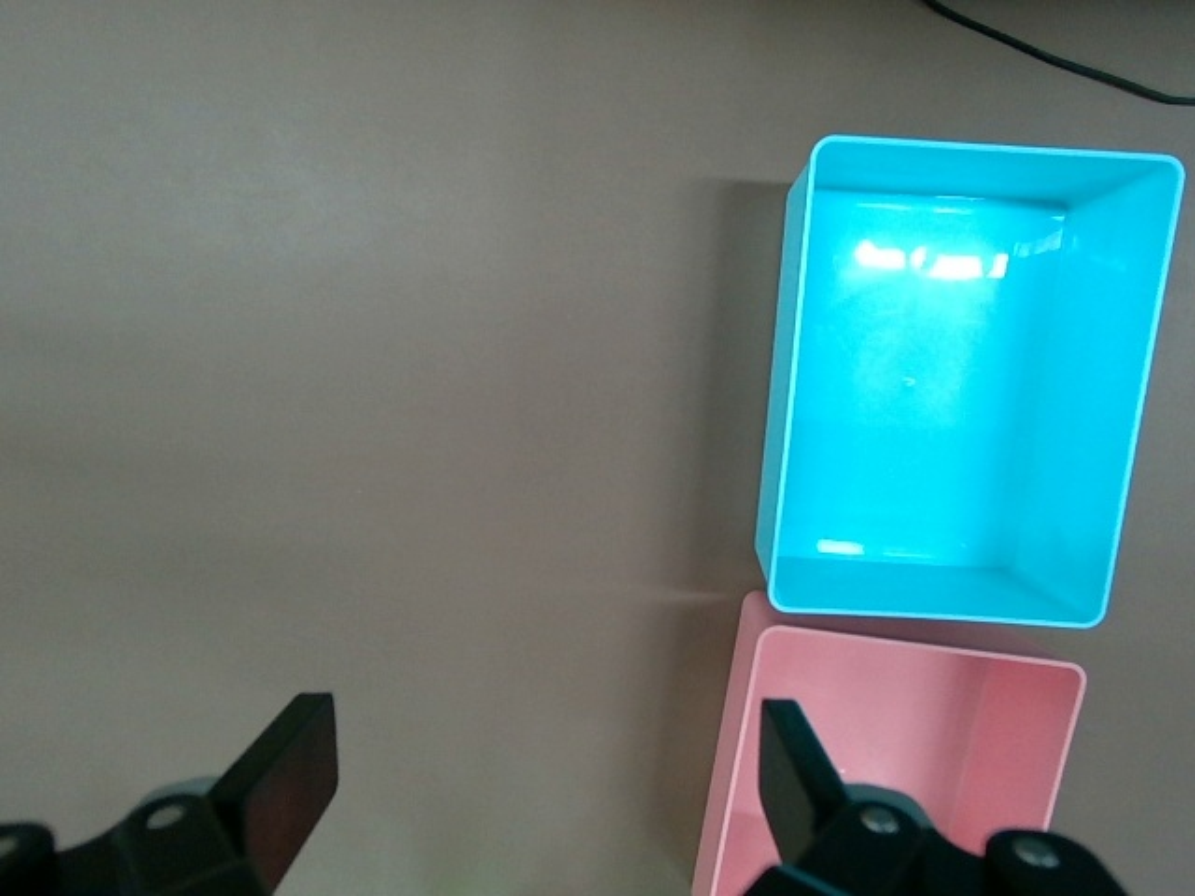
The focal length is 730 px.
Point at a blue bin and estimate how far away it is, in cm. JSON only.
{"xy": [973, 288], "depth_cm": 54.1}
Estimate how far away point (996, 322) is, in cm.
54.5
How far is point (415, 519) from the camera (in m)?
0.564
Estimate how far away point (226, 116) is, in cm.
51.2
